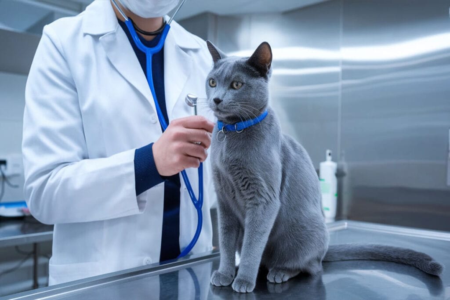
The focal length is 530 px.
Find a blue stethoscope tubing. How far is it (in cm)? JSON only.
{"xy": [165, 126], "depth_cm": 96.5}
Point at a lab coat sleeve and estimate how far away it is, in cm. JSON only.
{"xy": [68, 150], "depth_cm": 88.8}
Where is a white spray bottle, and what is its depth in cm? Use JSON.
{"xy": [329, 186], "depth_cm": 174.1}
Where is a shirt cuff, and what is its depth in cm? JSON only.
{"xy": [145, 169], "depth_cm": 85.4}
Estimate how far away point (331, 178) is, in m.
1.751
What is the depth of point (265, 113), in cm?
79.7
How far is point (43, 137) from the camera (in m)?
0.866
